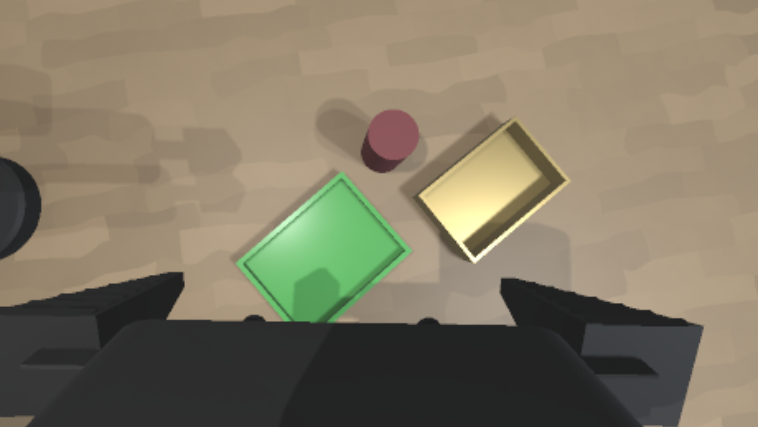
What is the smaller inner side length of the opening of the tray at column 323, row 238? around 8.1 cm
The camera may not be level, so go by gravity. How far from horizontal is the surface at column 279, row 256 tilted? around 0 degrees
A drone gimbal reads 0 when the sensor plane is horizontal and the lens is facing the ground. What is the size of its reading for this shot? around 7 degrees
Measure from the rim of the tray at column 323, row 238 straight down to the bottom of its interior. around 0.9 cm
